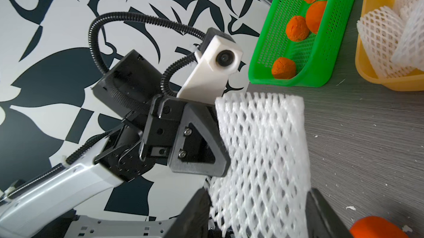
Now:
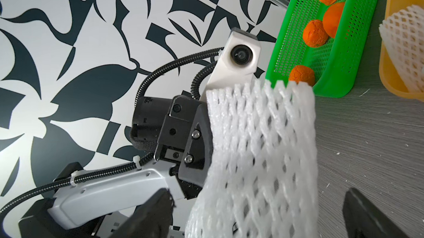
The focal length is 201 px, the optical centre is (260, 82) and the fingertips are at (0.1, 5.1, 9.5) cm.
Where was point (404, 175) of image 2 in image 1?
[371, 150]
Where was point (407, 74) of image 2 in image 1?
[378, 63]
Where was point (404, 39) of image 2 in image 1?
[377, 34]
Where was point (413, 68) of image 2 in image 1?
[383, 58]
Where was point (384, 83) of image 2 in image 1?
[359, 71]
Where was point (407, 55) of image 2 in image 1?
[378, 47]
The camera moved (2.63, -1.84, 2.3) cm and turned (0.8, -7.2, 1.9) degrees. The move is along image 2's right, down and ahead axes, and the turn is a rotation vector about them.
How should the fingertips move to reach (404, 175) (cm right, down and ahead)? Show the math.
Same point in image 1: (371, 150)
Lens distortion: small
With the camera's turn undone = (371, 150) rotated by (-0.8, 7.2, -1.9) degrees = (410, 155)
Parallax in y = 155 - 175 = -20 px
Pixels from centre = 155 - 82 = 73 px
Depth = (focal length * move down - pixels from centre * move ahead) / parallax = (201 * (-1.84) - 73 * 2.3) / (-20) = (-369.84 - 167.9) / (-20) = -537.74 / (-20) = 26.9 cm
Right of the camera: about 19.3 cm
Down from the camera: about 11.7 cm
Offset = (right, down, depth) - fingertips = (19.3, 11.7, 26.9) - (0.1, 5.1, 9.5) = (19.2, 6.6, 17.4) cm
If I closed now, would that point be between the fingertips? no
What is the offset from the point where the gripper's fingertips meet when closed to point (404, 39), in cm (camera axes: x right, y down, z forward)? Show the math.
Same point in image 1: (377, 34)
Lens distortion: small, but non-square pixels can throw off triangulation
Depth by eye: about 24.3 cm
Right of the camera: about 17.5 cm
Down from the camera: about -4.9 cm
Offset = (right, down, depth) - fingertips = (17.5, -4.9, 24.3) - (0.1, 5.1, 9.5) = (17.4, -10.0, 14.8) cm
If I closed now, would that point be between the fingertips? no
